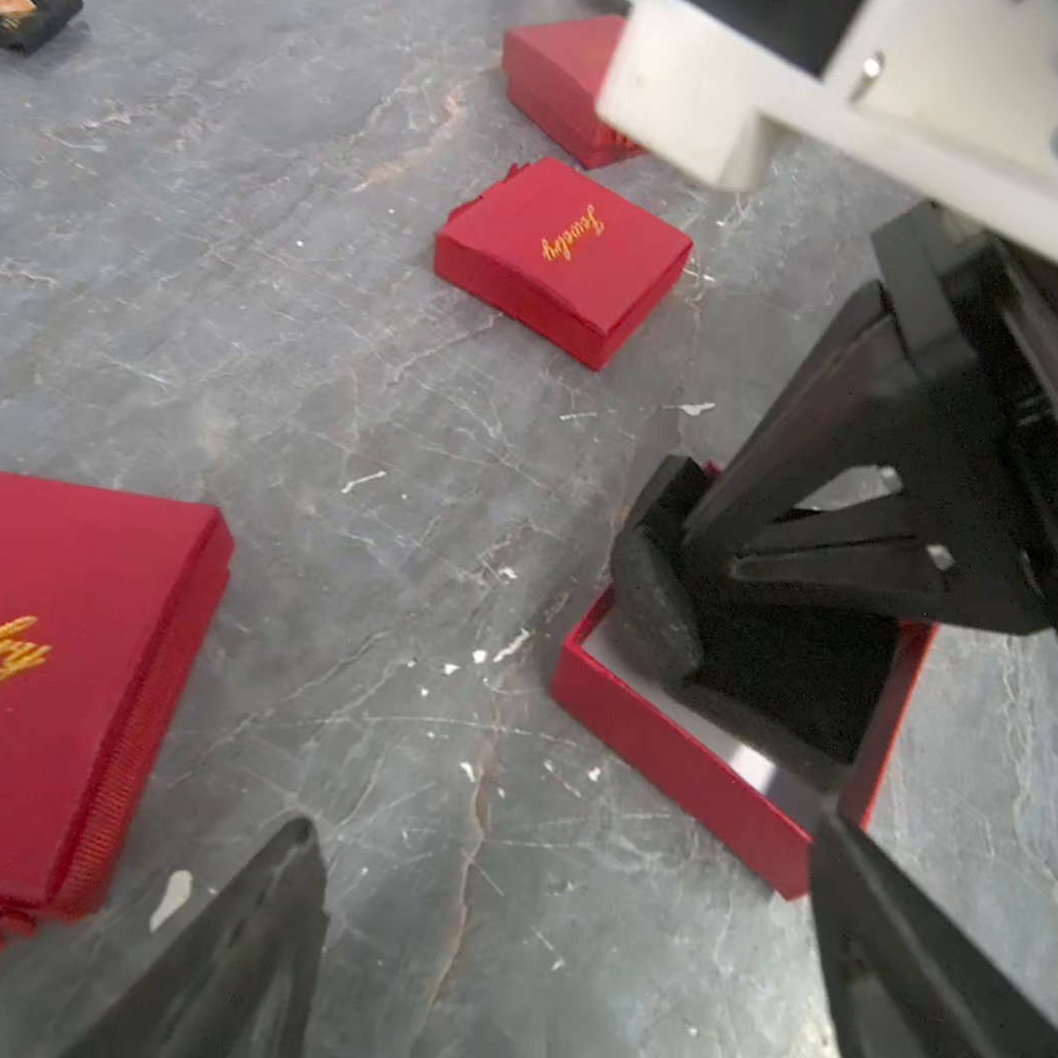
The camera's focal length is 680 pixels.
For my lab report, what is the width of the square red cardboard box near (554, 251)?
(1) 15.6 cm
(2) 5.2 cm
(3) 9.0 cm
(3) 9.0 cm
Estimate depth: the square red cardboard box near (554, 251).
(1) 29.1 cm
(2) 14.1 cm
(1) 29.1 cm
